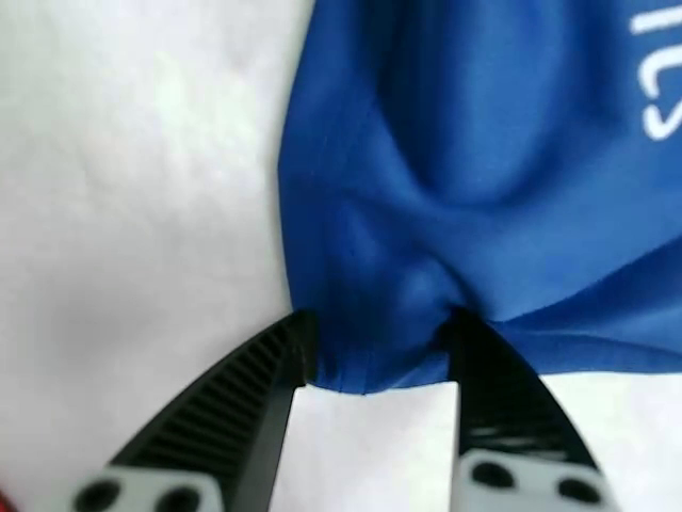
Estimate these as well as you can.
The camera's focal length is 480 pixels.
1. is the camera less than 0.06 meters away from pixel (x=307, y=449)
nope
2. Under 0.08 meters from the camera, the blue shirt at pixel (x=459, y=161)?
nope
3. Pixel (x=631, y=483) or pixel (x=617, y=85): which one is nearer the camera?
pixel (x=617, y=85)
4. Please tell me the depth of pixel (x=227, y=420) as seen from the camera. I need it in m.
0.092
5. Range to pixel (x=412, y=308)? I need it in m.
0.121
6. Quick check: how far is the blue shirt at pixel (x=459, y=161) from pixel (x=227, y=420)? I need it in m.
0.073
